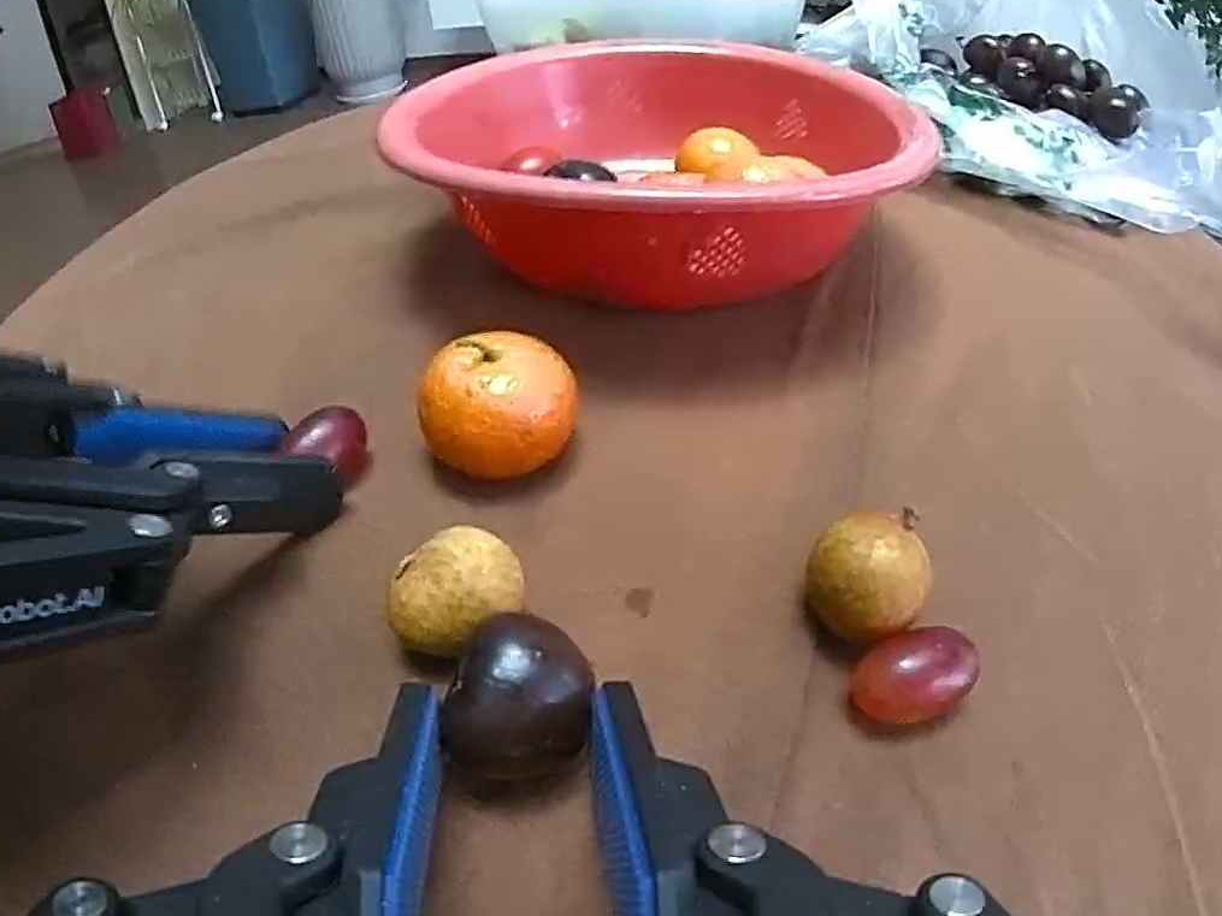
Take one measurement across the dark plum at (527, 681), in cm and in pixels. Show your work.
Real span ≈ 2.8 cm
Endpoints: (494, 775), (550, 621)
Apparent span = √((550 − 494)² + (775 − 621)²) = 164 px
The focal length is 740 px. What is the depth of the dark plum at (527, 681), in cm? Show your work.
Distance = focal length × real span / apparent span = 740 × 2.8 / 164 = 12.6 cm
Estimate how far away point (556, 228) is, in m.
0.192
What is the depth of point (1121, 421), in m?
0.174
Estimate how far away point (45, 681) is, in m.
0.159
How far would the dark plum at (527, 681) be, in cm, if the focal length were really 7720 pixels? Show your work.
Distance = focal length × real span / apparent span = 7720 × 2.8 / 164 = 131.8 cm
